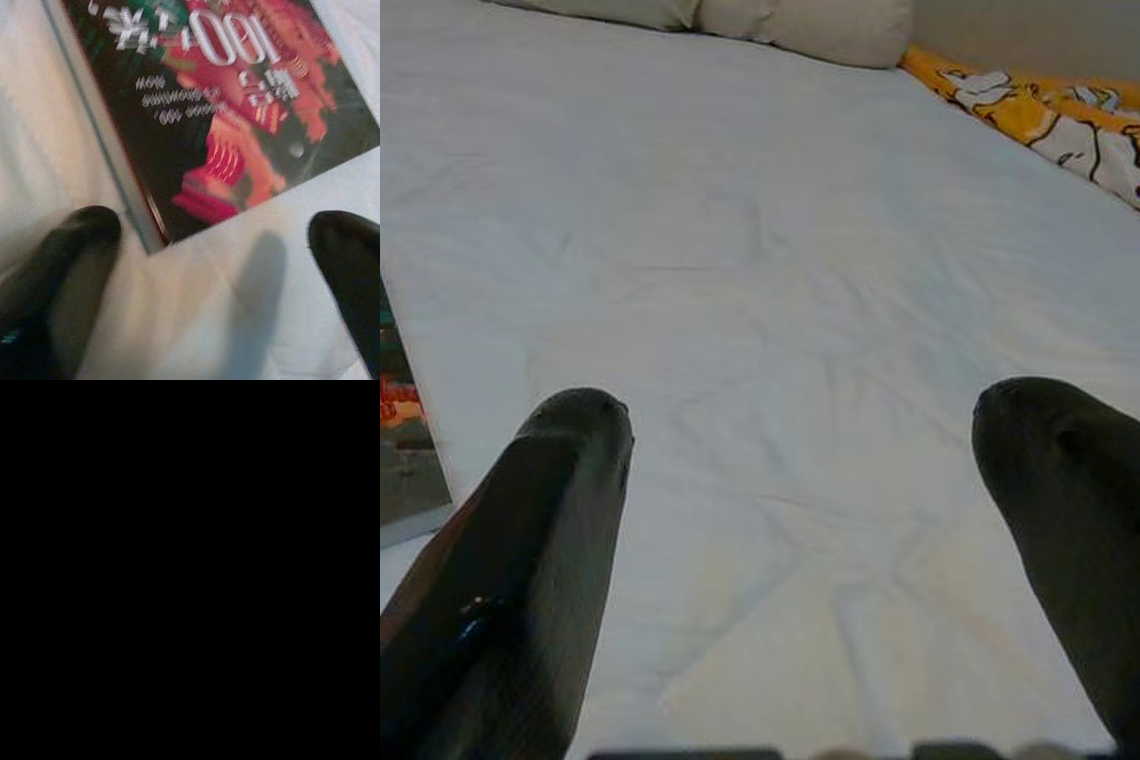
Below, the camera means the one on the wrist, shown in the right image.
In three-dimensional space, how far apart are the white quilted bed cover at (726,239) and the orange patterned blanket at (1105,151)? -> About 56.1 cm.
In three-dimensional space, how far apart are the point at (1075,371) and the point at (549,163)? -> About 43.2 cm.
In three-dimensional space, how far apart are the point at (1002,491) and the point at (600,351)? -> About 27.6 cm.
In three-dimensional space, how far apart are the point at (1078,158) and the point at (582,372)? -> About 72.7 cm.
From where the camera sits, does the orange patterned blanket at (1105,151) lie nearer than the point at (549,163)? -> No.
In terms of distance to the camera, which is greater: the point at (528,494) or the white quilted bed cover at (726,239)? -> The white quilted bed cover at (726,239).
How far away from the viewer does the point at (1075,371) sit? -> About 42.0 cm.
